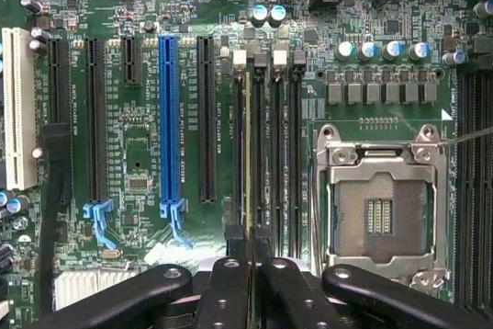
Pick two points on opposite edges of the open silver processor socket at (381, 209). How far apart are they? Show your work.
Real size ~ 7.1 cm
Edge pixels: (320, 210), (446, 208)
Size in pixels = sqrt((446 - 320)**2 + (210 - 208)**2) = 126 px
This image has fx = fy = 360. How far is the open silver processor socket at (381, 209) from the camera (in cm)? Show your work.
Depth = focal length * real size / size in pixels = 360 * 7.1 / 126 = 20.3 cm
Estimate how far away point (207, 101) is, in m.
0.198
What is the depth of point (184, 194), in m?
0.204
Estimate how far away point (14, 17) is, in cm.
20.1
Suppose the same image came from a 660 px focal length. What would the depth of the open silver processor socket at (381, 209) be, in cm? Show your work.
Depth = focal length * real size / size in pixels = 660 * 7.1 / 126 = 37.2 cm
